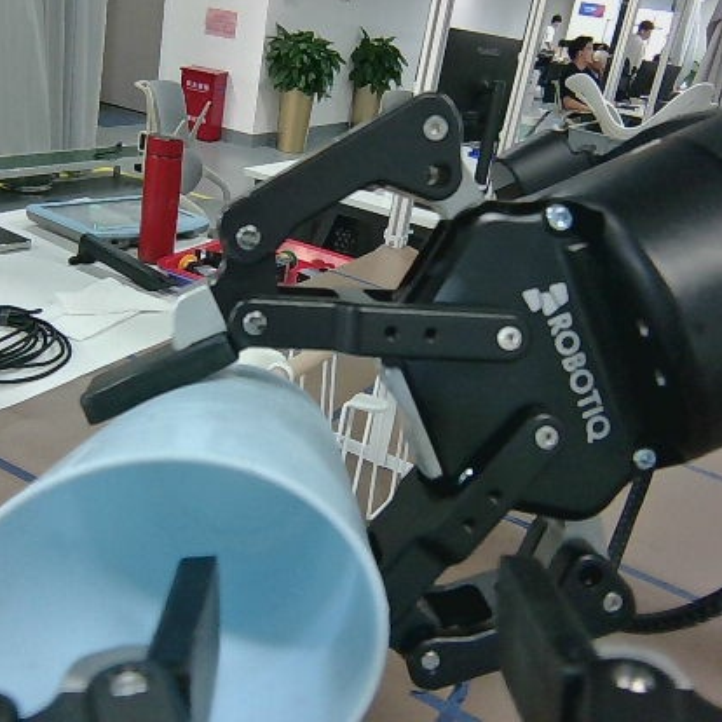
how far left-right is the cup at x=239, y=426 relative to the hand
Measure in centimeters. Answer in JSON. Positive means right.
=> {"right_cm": -2.5}
